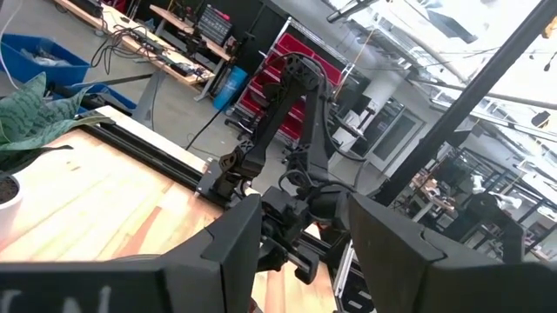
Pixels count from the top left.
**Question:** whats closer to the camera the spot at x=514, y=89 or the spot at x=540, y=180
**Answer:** the spot at x=514, y=89

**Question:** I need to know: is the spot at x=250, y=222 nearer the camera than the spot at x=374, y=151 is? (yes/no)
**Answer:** yes

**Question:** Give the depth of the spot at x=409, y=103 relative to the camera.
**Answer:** 4.89 metres

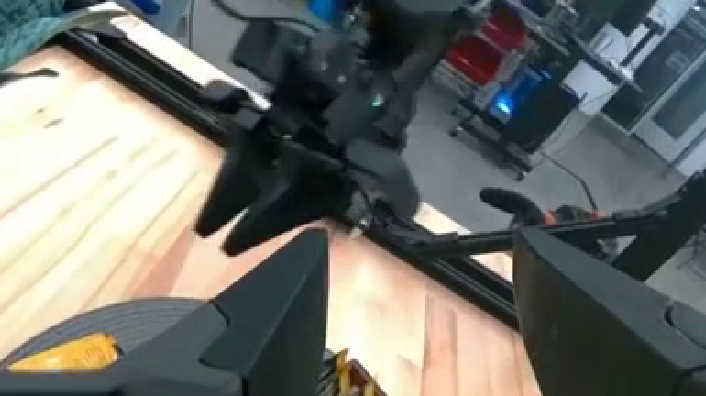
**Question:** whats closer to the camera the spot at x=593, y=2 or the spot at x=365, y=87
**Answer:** the spot at x=365, y=87

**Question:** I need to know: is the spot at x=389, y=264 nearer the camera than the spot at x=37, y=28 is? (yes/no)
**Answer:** no

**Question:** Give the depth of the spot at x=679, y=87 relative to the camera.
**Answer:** 4.78 metres

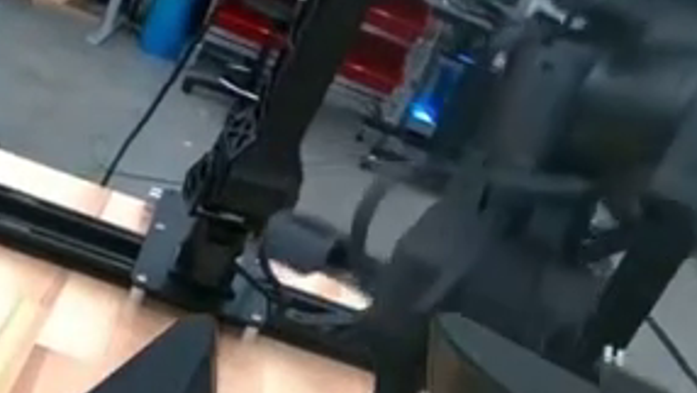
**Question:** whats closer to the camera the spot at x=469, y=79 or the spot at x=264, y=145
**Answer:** the spot at x=264, y=145

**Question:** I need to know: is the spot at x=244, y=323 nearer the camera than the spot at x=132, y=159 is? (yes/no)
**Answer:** yes

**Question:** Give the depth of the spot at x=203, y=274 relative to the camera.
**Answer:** 0.69 metres

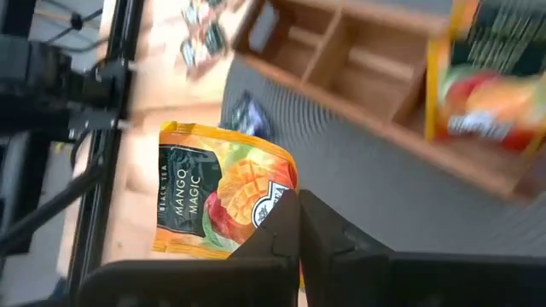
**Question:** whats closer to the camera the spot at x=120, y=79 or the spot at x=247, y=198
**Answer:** the spot at x=247, y=198

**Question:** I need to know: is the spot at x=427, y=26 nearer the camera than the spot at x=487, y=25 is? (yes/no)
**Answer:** no

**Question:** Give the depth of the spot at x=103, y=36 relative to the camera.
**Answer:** 0.59 metres

